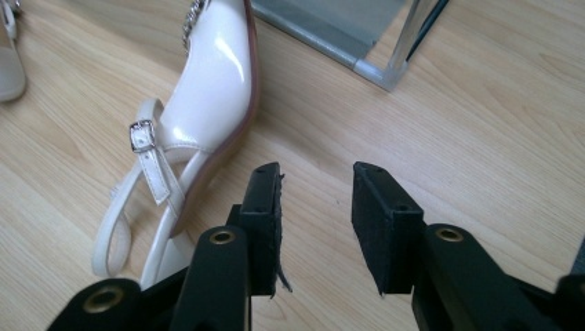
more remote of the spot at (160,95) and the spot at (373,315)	The spot at (160,95)
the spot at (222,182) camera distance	22.6 centimetres
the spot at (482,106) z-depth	24.1 centimetres
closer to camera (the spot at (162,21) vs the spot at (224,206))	The spot at (224,206)
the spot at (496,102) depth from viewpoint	24.2 centimetres
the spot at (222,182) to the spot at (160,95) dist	9.4 centimetres
